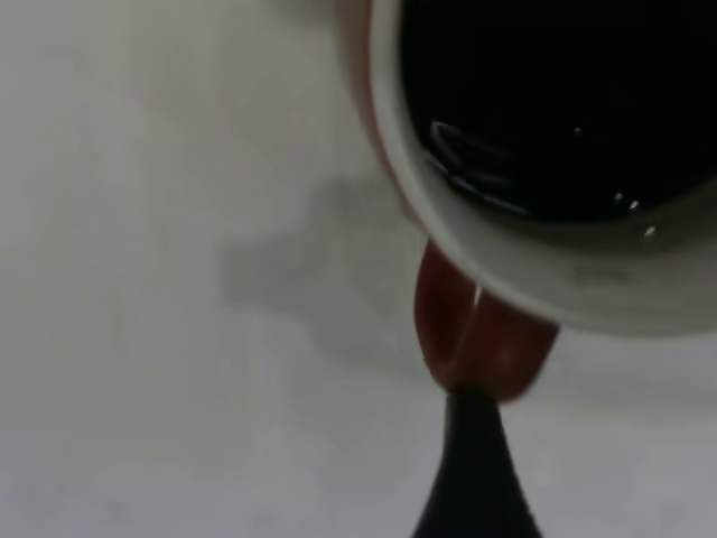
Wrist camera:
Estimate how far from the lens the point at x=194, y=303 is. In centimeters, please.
22.8cm
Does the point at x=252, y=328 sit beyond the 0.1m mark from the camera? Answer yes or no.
yes
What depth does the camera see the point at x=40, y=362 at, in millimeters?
242mm
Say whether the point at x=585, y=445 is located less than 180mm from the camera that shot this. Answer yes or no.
no
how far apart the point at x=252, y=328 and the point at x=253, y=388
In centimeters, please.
2.5cm
